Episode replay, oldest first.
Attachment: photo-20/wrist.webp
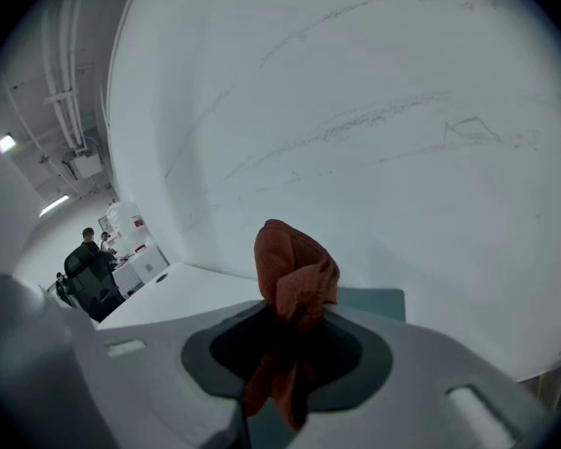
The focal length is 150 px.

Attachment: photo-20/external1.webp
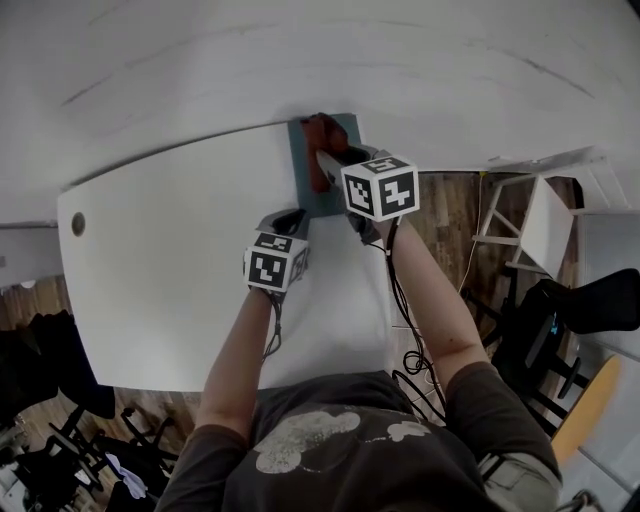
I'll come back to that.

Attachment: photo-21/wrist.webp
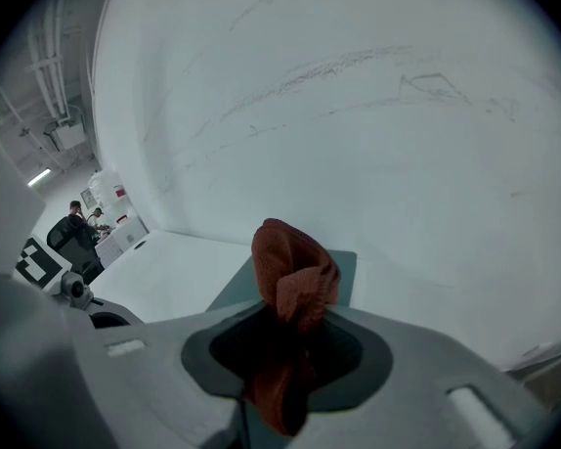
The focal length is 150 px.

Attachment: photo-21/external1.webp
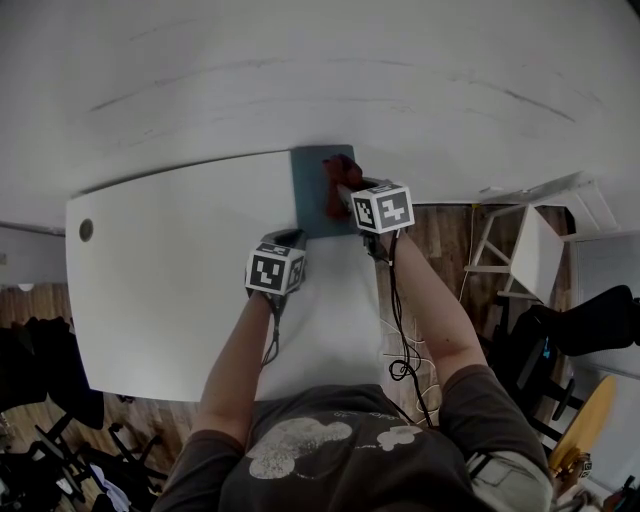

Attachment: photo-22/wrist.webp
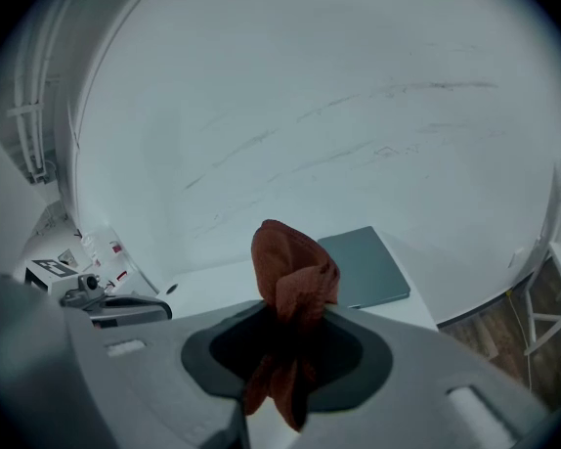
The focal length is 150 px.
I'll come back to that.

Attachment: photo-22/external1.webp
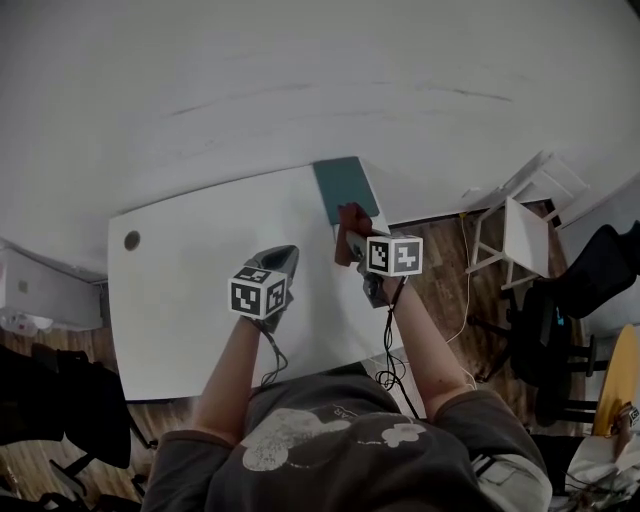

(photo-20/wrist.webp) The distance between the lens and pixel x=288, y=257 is 11.0 cm.
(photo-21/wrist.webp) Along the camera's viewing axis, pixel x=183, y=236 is 43.1 cm out.
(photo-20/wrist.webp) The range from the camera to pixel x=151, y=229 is 92.0 cm.
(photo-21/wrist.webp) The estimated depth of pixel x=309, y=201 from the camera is 17.1 cm.
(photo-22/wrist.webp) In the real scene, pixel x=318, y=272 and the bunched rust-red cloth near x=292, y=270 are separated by 2.1 cm, point to point.
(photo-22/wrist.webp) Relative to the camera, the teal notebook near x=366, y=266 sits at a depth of 25.4 cm.
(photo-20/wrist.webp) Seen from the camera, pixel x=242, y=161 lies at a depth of 19.4 cm.
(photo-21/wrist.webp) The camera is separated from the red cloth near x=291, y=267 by 10.8 cm.
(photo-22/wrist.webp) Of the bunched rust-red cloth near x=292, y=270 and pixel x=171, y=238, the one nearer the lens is the bunched rust-red cloth near x=292, y=270.
